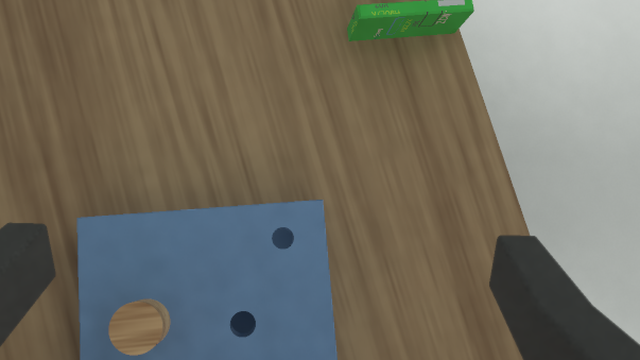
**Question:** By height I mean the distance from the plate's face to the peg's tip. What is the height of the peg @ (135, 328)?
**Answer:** 2.0 cm

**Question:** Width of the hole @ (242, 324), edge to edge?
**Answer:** 1.0 cm

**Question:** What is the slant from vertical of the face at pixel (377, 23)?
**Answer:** 0 degrees

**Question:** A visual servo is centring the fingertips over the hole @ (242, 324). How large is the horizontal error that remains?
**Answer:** 2.4 cm

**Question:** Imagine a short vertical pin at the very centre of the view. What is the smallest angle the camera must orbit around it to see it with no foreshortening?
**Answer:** 78 degrees

